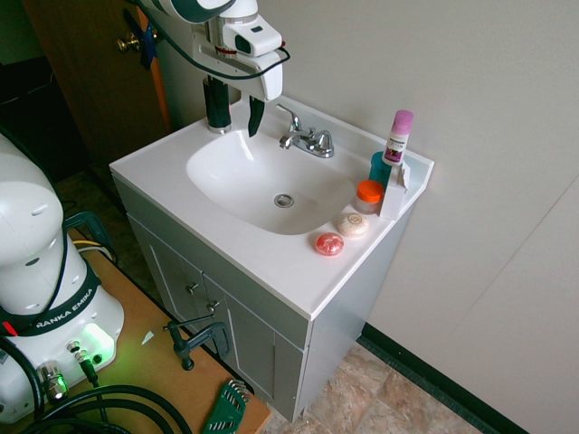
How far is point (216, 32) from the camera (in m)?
0.555
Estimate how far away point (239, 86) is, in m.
0.626
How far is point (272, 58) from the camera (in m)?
0.566
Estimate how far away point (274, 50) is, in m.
0.566
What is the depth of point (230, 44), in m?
0.559
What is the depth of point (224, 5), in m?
0.484
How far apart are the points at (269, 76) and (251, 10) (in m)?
0.098
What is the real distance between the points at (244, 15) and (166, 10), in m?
0.118
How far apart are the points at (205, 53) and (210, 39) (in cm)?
6.8
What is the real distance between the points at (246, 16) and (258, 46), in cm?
5.3
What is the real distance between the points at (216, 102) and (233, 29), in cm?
18.5
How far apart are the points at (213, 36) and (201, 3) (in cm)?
10.9
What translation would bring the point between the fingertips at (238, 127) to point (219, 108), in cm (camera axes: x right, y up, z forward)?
-3.7, 3.4, -0.8
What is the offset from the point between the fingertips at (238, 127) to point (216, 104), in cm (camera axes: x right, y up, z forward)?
-4.2, 4.2, -1.0
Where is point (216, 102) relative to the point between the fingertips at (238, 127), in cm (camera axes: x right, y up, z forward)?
-4.1, 4.5, -1.4
